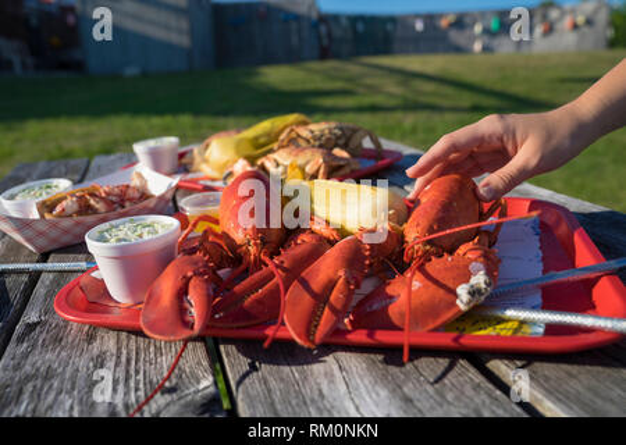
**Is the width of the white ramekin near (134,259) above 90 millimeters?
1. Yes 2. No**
2. No

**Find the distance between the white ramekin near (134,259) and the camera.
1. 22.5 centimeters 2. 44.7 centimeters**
2. 44.7 centimeters

